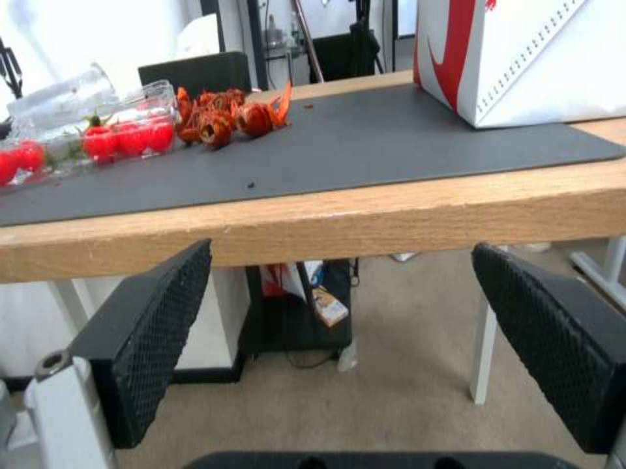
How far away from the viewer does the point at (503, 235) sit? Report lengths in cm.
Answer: 17.3 cm
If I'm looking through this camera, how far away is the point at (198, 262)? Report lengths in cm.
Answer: 10.8 cm
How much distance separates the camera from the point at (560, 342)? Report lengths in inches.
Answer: 3.1 in
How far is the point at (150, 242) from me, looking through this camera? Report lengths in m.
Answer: 0.197 m
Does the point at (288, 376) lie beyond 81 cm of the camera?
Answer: yes
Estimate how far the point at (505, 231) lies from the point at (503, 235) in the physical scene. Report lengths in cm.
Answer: 0.2 cm
